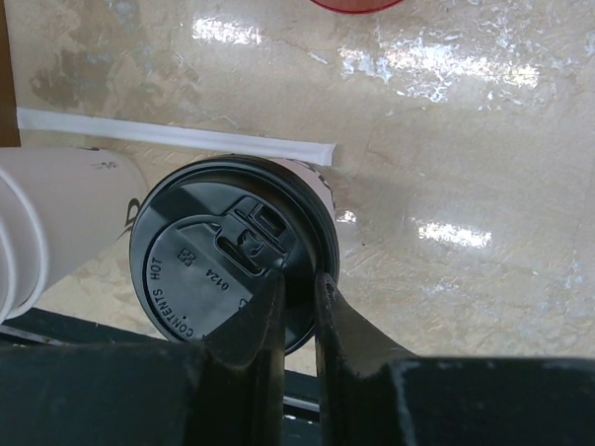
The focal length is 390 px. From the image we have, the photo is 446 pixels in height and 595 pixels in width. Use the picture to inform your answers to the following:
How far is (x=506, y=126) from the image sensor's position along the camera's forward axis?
0.225 meters

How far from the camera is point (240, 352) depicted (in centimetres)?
7.3

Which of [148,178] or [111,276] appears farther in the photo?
[111,276]

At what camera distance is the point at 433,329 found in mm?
270

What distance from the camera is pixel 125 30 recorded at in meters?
0.254

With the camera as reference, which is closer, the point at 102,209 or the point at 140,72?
the point at 102,209

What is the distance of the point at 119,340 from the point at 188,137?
0.615 ft

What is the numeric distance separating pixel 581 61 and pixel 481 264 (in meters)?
0.128

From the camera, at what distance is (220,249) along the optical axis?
151 mm

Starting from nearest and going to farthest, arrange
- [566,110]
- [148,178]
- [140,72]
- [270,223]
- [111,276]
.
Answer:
[270,223], [566,110], [140,72], [148,178], [111,276]

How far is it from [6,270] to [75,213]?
48 mm

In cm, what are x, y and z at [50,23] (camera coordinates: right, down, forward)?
(-16.4, -13.3, 26.2)

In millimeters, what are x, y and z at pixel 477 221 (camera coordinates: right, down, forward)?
(114, -1, 244)

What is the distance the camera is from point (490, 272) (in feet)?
0.824

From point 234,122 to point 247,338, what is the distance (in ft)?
0.651

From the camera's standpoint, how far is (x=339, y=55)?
23.3cm

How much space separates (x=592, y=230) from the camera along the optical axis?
231 mm

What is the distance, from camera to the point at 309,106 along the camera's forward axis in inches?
9.63

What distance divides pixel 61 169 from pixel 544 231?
282 mm

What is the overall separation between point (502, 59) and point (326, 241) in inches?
6.29

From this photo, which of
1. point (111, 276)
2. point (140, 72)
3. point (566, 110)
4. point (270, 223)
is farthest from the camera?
point (111, 276)

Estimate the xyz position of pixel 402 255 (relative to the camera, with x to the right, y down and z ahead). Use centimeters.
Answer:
(7.0, 2.2, 25.9)

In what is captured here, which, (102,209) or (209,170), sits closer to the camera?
(209,170)
